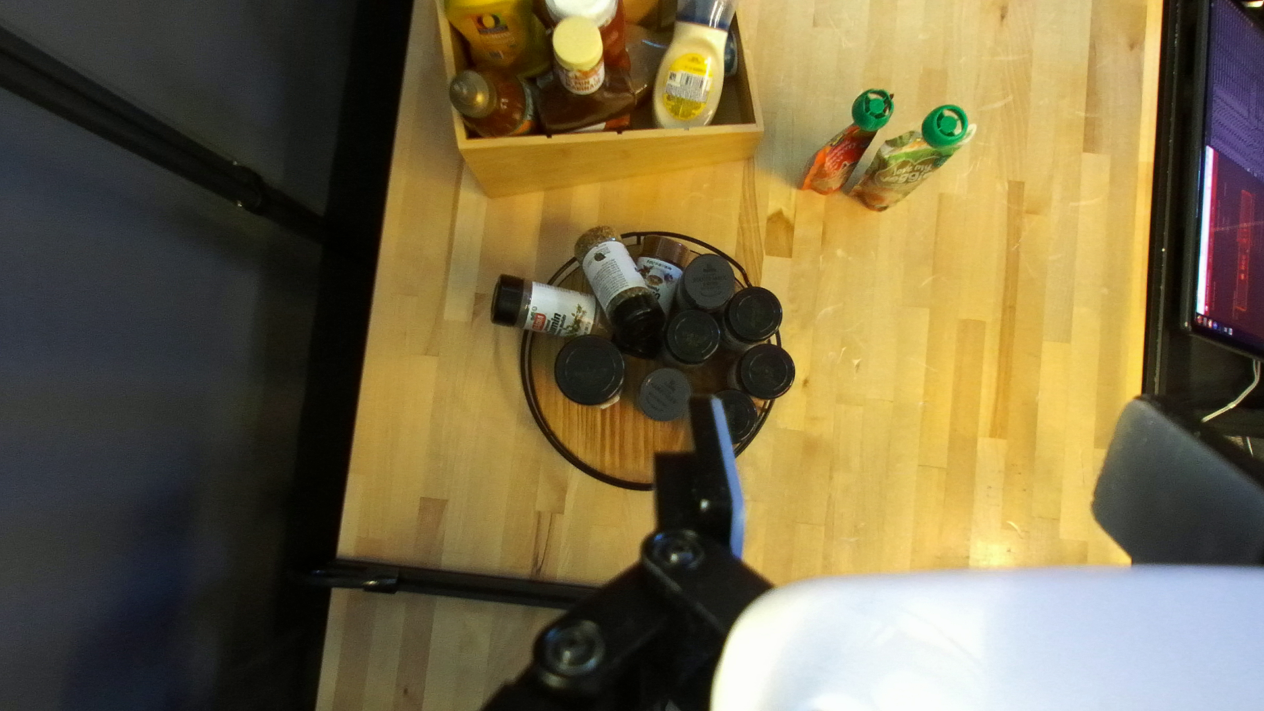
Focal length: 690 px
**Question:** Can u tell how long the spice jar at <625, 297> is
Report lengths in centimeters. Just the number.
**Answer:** 13.1

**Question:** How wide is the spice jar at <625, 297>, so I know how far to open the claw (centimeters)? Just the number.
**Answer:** 4.2

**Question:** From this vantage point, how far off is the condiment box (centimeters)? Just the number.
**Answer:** 62.3

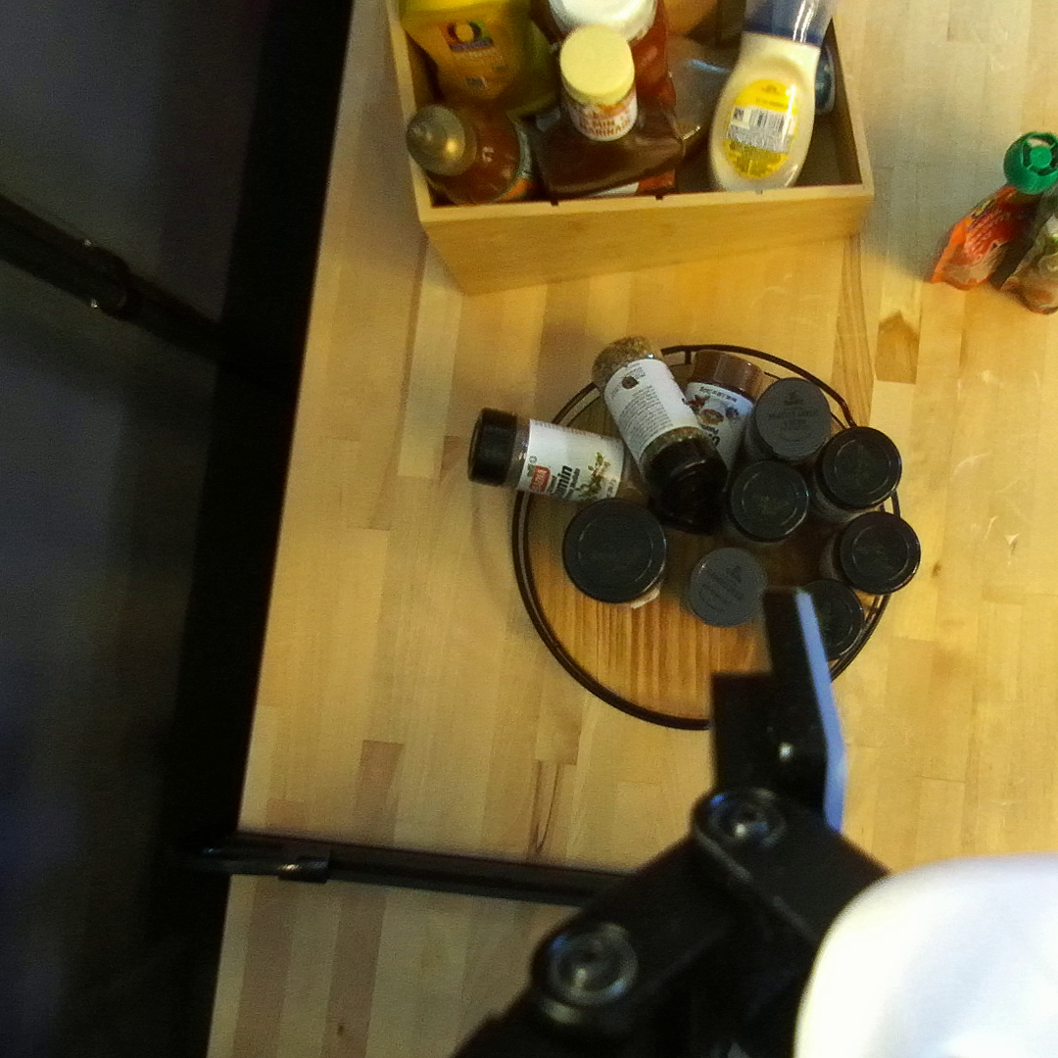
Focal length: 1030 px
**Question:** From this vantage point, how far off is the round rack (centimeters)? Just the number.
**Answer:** 66.3

